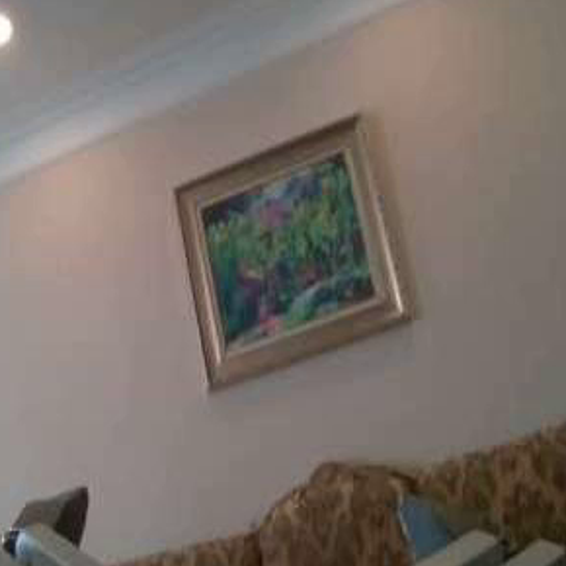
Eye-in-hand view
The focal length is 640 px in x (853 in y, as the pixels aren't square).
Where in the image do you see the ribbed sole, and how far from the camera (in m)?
I can't see the ribbed sole here.
